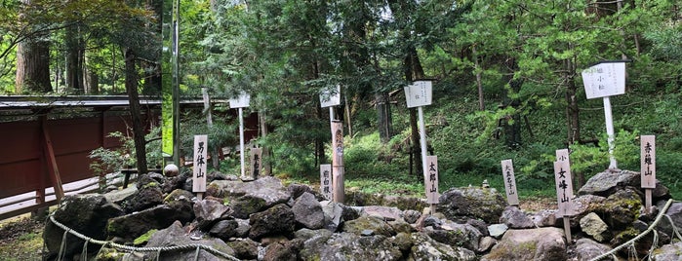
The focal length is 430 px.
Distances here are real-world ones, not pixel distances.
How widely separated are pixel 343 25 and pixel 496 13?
3.29 m

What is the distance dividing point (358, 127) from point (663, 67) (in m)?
13.9

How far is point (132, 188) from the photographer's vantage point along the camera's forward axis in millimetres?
5871

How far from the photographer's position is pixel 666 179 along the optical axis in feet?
28.8

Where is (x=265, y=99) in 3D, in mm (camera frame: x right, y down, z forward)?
(-1850, -757, 10617)

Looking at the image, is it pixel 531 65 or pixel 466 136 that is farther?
pixel 466 136

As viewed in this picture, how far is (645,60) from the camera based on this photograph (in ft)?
23.3

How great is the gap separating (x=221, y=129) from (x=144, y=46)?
4508 mm

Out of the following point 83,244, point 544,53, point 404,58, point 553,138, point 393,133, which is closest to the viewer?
point 83,244

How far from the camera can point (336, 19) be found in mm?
9586

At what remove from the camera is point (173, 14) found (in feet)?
24.2

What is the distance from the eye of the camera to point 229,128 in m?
12.7

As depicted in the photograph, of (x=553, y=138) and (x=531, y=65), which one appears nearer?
(x=531, y=65)

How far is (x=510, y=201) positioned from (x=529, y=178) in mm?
4579

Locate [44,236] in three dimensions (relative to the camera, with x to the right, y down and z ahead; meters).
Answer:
(-3.38, 1.21, 4.91)

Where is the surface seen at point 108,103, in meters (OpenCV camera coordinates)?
(-5.82, -0.67, 10.80)

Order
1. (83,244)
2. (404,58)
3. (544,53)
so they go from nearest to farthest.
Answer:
(83,244), (544,53), (404,58)

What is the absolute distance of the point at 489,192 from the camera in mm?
6070

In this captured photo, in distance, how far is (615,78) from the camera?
22.0 ft

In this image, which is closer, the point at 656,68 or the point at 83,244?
the point at 83,244

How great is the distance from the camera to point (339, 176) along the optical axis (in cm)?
662

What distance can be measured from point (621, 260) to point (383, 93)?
611cm

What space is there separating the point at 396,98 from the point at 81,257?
53.1ft
